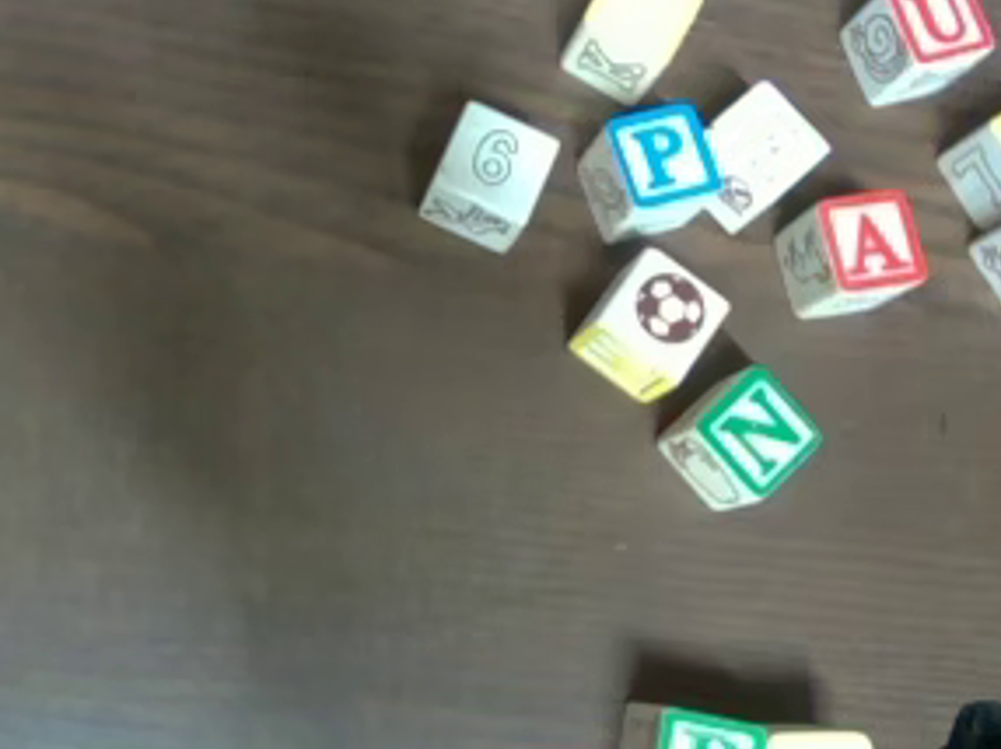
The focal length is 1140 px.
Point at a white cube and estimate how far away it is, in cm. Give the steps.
Location: (495, 162)
Opposite edges: (463, 237), (517, 119)
Size in the image = sqrt((517 - 463)**2 + (237 - 119)**2) = 130 px
Real size ~ 3.8 cm
Distance = focal length * real size / size in the image = 1140 * 3.8 / 130 = 33.3 cm
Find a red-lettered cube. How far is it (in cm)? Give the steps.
Location: (855, 264)
Opposite edges: (835, 197), (866, 308)
Size in the image = sqrt((866 - 835)**2 + (308 - 197)**2) = 115 px
Real size ~ 3.5 cm
Distance = focal length * real size / size in the image = 1140 * 3.5 / 115 = 34.7 cm
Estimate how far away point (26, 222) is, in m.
0.341
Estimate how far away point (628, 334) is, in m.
0.325
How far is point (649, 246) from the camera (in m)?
0.332
